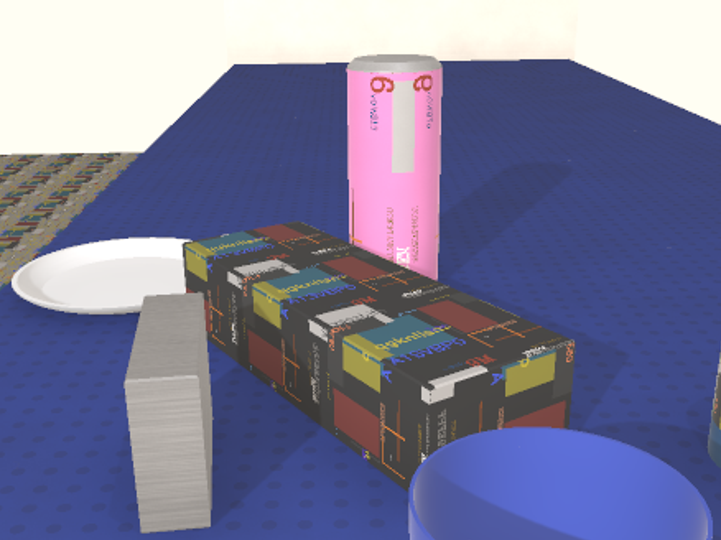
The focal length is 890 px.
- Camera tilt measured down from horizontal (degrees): 19
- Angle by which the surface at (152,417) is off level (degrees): 90
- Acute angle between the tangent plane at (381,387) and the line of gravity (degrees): 0
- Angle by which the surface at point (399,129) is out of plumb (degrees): 0
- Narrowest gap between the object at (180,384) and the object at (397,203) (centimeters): 16.2
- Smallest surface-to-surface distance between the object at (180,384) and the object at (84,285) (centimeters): 11.8
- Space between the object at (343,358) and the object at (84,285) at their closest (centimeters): 1.8
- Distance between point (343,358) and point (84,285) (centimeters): 25.1
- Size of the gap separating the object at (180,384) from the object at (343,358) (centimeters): 3.4
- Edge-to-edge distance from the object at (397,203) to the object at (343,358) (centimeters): 3.3
